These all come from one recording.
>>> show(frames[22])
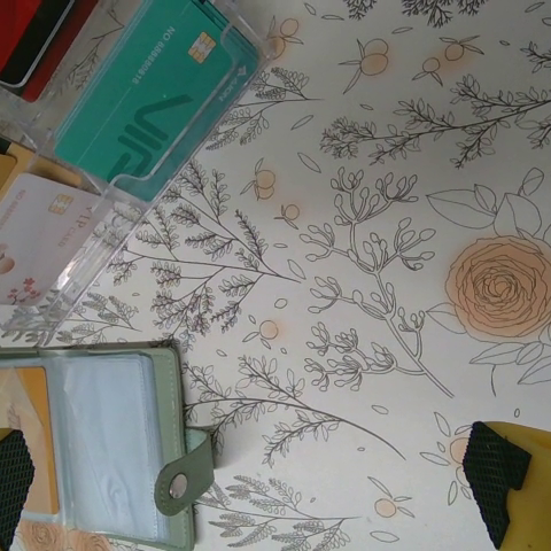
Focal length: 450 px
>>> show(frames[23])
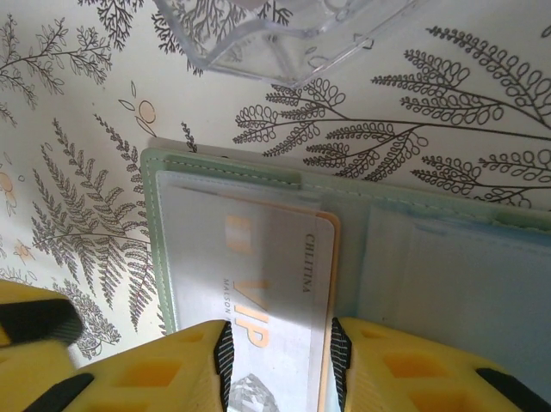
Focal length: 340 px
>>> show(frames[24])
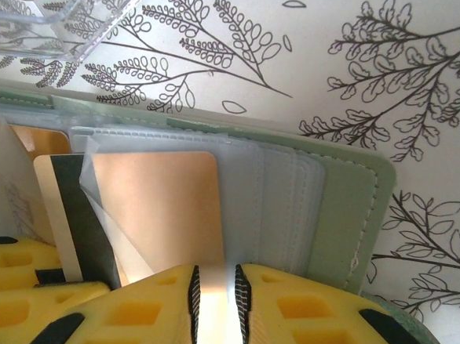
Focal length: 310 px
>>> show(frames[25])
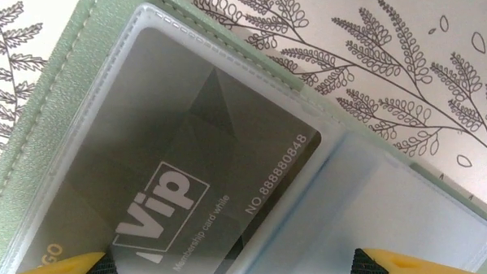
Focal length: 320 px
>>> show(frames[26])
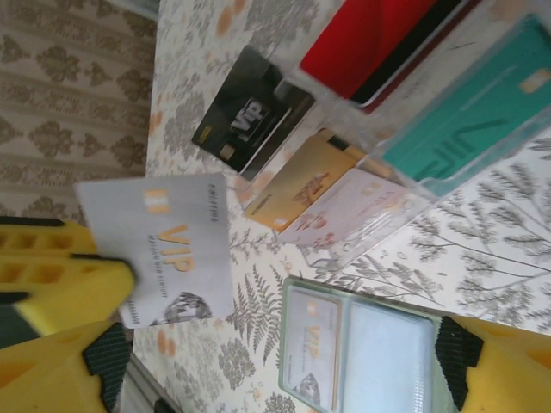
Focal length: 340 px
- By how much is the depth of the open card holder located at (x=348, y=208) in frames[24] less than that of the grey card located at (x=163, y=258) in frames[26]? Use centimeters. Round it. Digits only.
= 7
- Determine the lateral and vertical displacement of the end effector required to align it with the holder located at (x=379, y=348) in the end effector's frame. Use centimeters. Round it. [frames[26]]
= 7 to the right / 12 down
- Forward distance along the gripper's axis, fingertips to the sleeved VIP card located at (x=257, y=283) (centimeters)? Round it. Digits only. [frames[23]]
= 1
